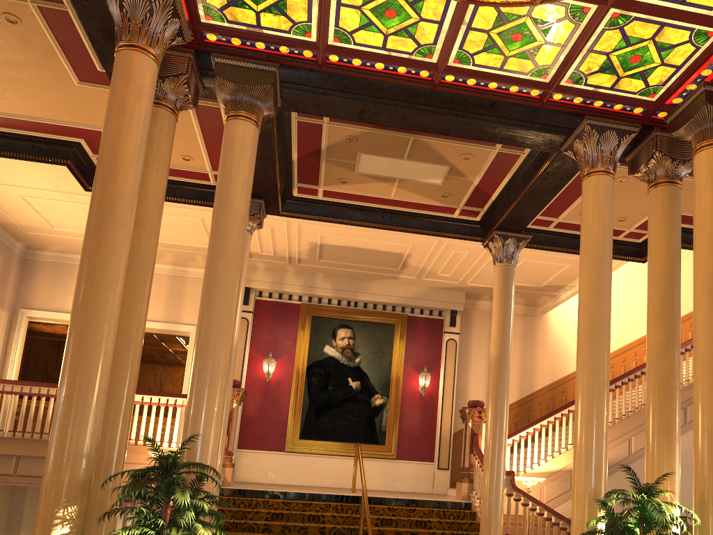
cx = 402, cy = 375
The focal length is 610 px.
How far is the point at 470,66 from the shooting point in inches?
251

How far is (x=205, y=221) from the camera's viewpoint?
11270mm

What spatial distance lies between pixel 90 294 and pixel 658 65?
19.0 ft

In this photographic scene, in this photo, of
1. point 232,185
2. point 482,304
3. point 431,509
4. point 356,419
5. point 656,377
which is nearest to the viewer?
point 232,185

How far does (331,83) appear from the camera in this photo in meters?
6.57

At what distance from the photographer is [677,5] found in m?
5.40

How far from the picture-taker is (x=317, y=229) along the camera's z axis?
37.1 ft

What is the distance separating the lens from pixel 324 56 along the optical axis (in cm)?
633

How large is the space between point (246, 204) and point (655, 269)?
176 inches

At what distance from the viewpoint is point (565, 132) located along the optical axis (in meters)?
7.01

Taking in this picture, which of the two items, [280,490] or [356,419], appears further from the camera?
[356,419]

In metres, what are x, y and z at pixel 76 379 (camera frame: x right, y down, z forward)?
(-2.54, 0.03, 4.70)

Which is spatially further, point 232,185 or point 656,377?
point 656,377

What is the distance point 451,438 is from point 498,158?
745 centimetres

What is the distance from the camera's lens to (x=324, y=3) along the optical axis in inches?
219

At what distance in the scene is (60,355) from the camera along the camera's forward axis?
50.8 feet

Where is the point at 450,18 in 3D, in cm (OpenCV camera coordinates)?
(39, -338, 573)

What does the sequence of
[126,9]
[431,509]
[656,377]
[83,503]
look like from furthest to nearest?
[431,509] > [656,377] > [126,9] > [83,503]

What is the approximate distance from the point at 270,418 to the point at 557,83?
31.0ft

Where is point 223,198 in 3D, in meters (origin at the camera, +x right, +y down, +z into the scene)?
(-1.81, -1.74, 5.97)

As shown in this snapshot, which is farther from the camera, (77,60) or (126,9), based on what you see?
(77,60)

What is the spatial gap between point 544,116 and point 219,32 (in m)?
3.60

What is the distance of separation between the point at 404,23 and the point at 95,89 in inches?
156
